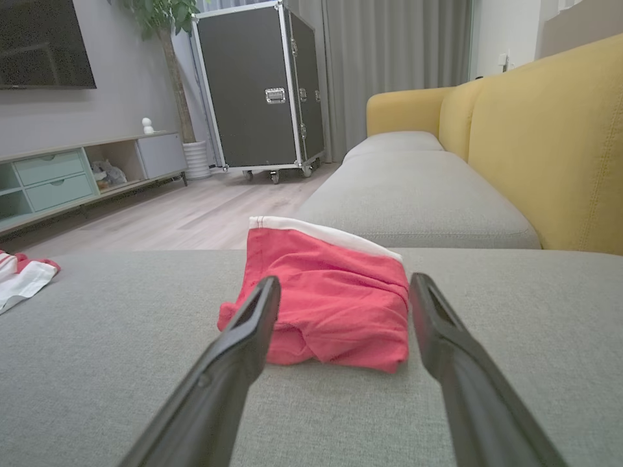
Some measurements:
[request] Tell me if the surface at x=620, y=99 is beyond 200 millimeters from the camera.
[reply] Yes
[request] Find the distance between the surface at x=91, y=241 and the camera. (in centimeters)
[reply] 188.9 centimeters
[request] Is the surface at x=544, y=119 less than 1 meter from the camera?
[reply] Yes
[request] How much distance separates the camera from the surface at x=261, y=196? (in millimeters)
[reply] 2493 millimeters
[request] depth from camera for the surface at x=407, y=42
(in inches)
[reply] 126.7 inches
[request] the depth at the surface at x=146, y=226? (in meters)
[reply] 2.055 meters
